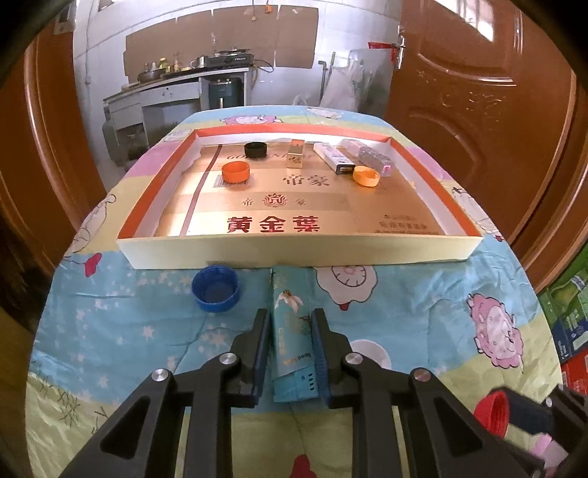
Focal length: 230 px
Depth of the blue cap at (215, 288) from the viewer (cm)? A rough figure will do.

14 cm

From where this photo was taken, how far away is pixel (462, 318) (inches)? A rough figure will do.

5 in

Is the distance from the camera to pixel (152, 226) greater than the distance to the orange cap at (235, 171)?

nope

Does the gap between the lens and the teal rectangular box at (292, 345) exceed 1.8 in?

yep

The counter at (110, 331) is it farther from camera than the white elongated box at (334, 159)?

nope

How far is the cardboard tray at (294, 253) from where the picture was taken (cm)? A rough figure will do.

15 cm

